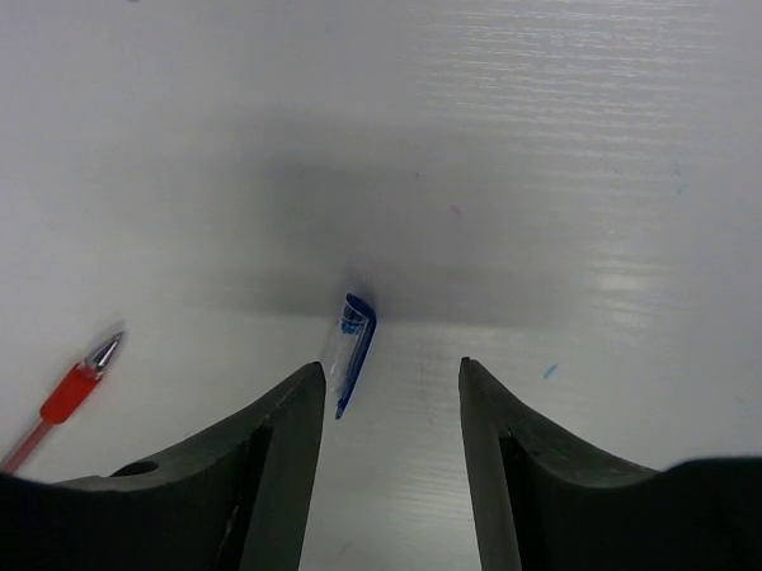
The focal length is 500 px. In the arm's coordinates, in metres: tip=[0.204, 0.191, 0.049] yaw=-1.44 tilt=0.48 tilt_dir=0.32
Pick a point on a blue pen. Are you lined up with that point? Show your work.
Blue pen: at (351, 339)
Spot straight below the gripper: (401, 334)
Offset right in the image ≈ -0.018 m
Offset up in the image ≈ -0.003 m
Image right, in the arm's axes = (cos(yaw), sin(yaw)) = (cos(-1.44), sin(-1.44)) = (0.130, -0.991)
Image up, in the arm's axes = (-sin(yaw), cos(yaw)) = (0.991, 0.130)
Move = offset right * image right + offset up * image up = -0.018 * (0.130, -0.991) + (-0.003) * (0.991, 0.130) = (-0.005, 0.017) m
New position = tip + move = (0.204, 0.191) + (-0.005, 0.017) = (0.199, 0.208) m
Length of the move = sqrt((-0.005)^2 + 0.017^2) = 0.018 m
Lined up (within 0.02 m)? 0.018 < 0.02, so yes
